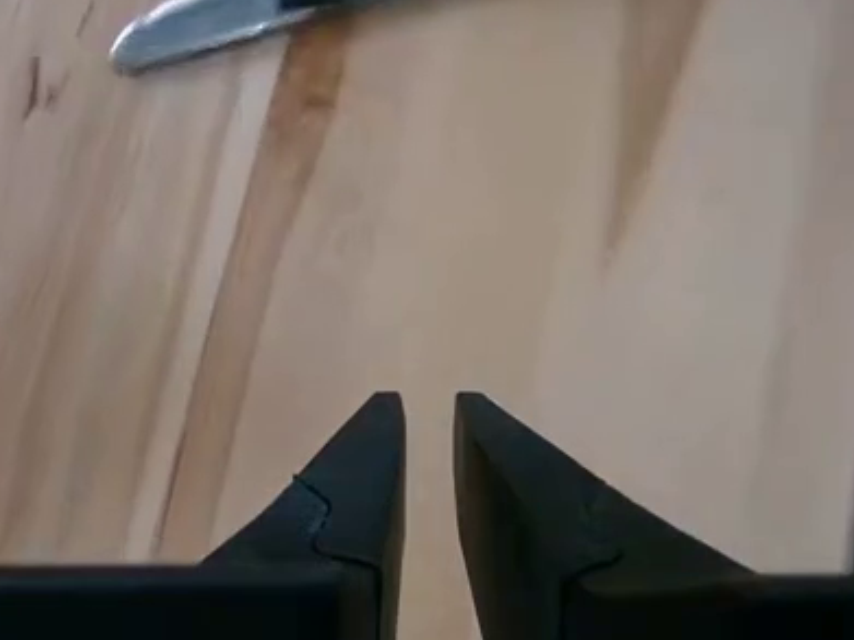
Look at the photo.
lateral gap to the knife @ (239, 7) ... Left: 4.2 cm.
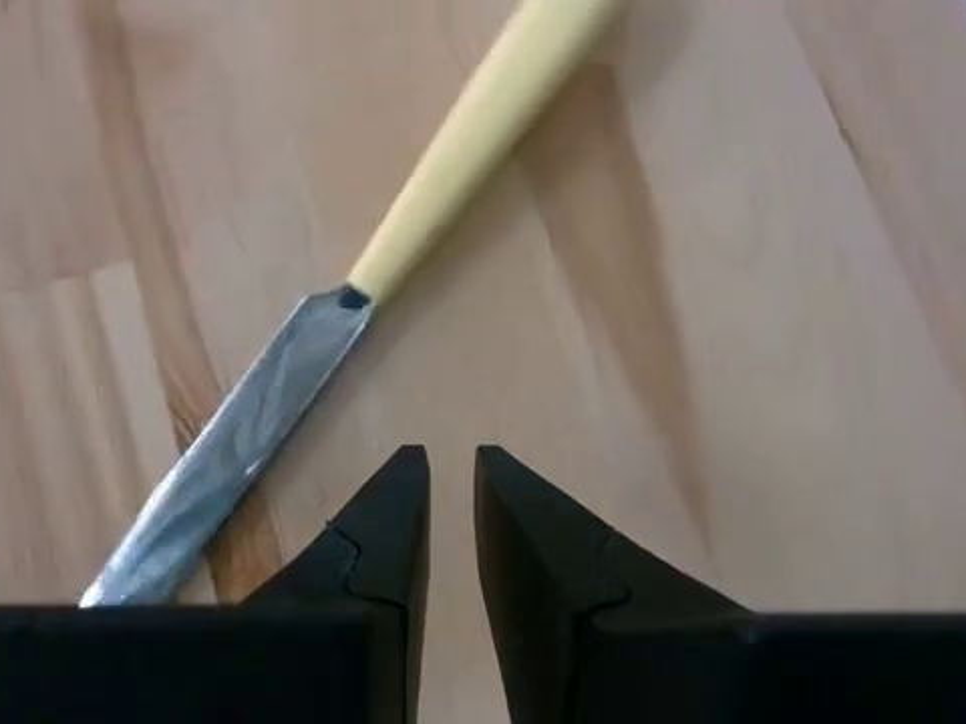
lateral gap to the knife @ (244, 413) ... Left: 4.3 cm.
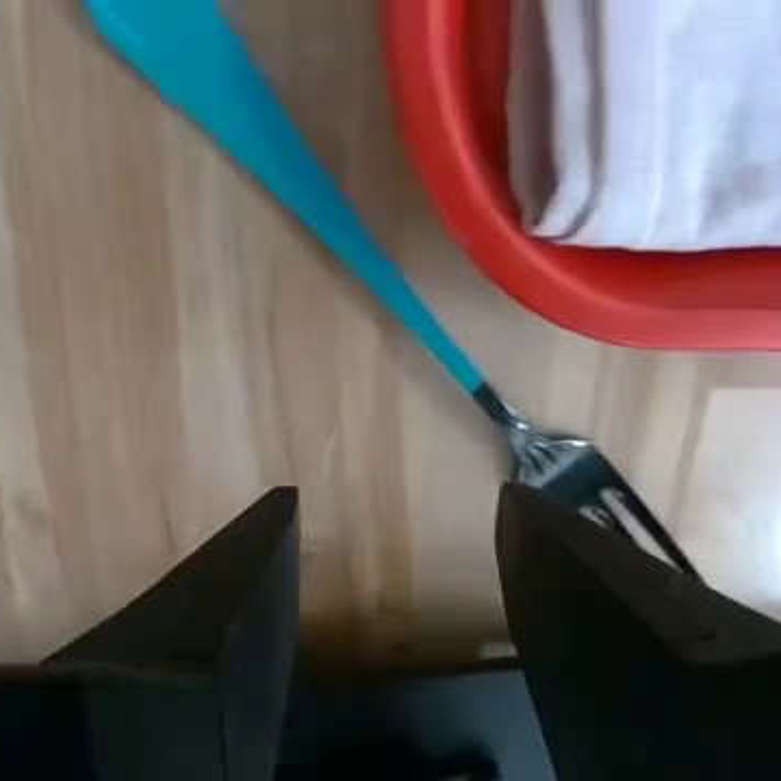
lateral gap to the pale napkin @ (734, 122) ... Right: 7.1 cm.
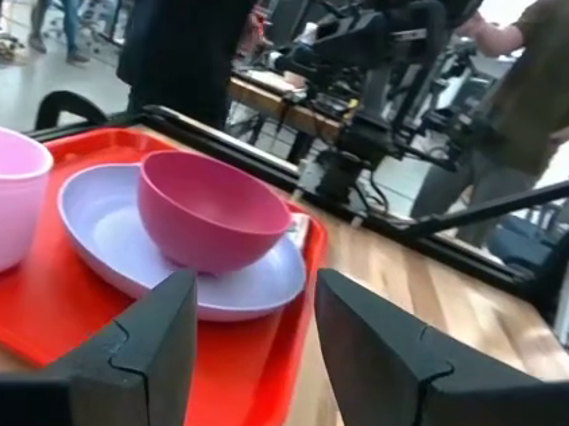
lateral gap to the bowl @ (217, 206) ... Left: 1.7 cm.
